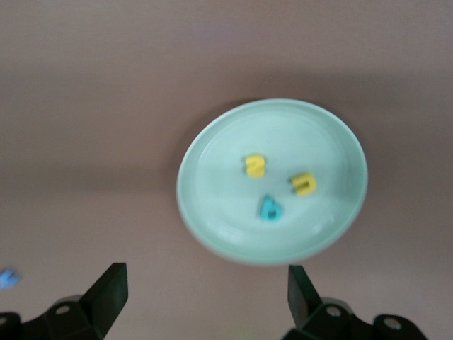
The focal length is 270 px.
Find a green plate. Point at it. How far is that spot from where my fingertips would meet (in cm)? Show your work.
Where the fingertips would meet: pixel (210, 270), depth ≈ 16.4 cm
Green plate: pixel (212, 184), depth ≈ 30.5 cm
Forward = object depth - fingertip depth = 30.5 - 16.4 = 14.1 cm
Right of the fingertips ≈ -0.7 cm
Down from the fingertips ≈ -4.5 cm
Total distance = √(forward² + right² + down²) = √(14.1² + (-0.7)² + (-4.5)²) = 14.8 cm
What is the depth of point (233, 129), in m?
0.272
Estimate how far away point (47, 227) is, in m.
0.350
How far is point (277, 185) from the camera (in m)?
0.307
